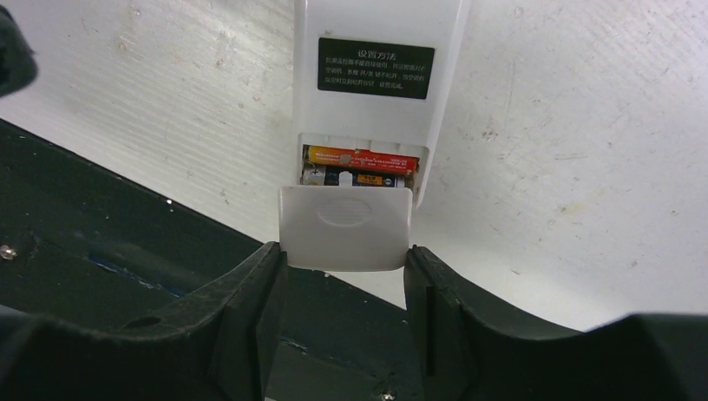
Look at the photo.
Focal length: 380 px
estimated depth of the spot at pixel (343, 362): 24.4 cm
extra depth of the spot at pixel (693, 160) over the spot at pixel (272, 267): 3.9 cm
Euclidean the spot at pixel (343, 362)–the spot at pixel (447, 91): 18.7 cm
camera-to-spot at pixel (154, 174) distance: 17.1 cm
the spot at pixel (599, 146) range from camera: 15.4 cm
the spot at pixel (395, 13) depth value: 11.4 cm
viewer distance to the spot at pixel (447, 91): 12.9 cm
